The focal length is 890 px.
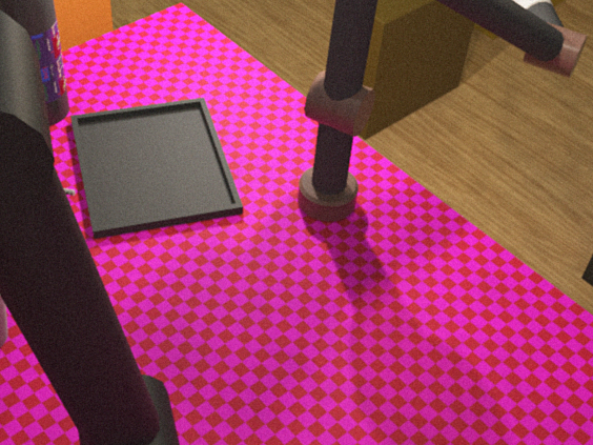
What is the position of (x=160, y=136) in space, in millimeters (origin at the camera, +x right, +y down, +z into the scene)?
(-188, -119, 1217)

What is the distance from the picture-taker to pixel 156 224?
43.24 inches

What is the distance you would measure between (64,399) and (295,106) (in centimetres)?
71.2

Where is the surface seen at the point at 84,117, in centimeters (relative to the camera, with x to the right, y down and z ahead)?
(-29.3, -14.5, 121.8)

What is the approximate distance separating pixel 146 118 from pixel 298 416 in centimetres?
51.1

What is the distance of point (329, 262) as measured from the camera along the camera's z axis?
3.562 ft

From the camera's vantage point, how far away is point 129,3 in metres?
2.583

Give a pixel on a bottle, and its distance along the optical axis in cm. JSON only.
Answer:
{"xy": [31, 8], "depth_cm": 108.5}

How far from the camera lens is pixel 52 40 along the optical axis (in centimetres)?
113.7

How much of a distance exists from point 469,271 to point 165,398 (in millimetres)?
455

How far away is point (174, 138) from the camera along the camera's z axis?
1216 mm

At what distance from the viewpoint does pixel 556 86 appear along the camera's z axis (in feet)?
8.021

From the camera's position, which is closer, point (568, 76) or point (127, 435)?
point (127, 435)

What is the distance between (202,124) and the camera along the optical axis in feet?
4.067

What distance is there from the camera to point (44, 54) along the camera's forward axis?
1138mm

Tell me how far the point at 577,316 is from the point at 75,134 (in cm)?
68.6

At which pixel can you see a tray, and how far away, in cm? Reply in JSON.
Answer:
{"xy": [152, 167], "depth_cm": 117.3}
